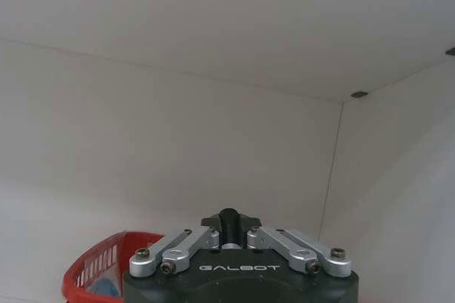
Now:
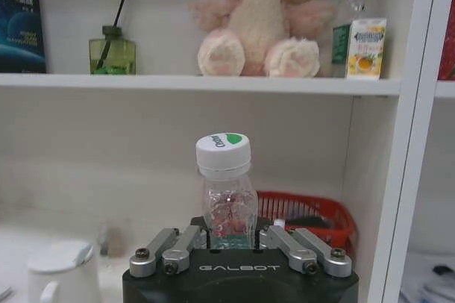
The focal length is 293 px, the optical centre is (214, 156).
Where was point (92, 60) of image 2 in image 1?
out of view
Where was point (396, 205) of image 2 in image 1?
out of view
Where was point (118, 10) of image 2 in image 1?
out of view
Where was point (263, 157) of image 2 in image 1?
[197, 182]
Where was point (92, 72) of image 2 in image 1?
out of view
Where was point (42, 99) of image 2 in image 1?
out of view
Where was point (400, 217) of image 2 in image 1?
out of view
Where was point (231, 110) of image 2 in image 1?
[153, 95]
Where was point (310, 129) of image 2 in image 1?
[277, 144]
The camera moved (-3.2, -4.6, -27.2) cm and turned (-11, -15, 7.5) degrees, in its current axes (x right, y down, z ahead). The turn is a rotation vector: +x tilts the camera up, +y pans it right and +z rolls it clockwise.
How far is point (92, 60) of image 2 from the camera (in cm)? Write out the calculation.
In image 1: out of view, so can't triangulate
Depth by eye ≈ 63.8 cm
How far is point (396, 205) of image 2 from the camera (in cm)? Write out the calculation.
In image 1: out of view, so can't triangulate
Depth by eye ≈ 37.6 cm
